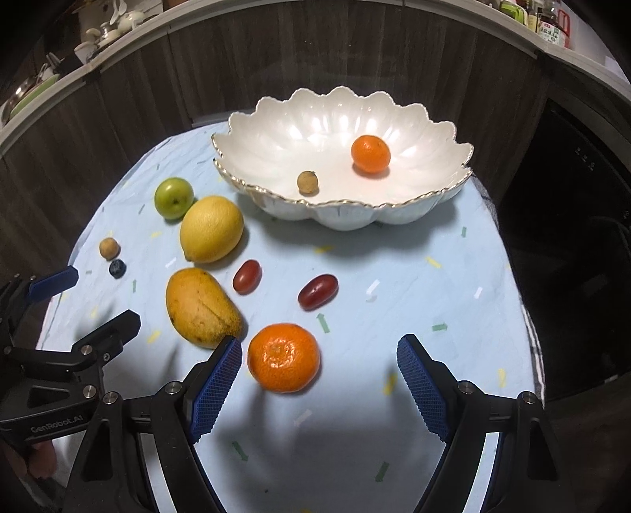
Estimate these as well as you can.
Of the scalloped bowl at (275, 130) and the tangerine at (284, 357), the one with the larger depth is the scalloped bowl.
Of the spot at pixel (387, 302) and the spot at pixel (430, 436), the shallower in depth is the spot at pixel (430, 436).
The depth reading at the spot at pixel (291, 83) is 472 millimetres.
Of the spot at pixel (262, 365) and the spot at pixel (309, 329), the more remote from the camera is the spot at pixel (309, 329).
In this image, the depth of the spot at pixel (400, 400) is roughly 144 millimetres.
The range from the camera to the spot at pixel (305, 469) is 120 millimetres.
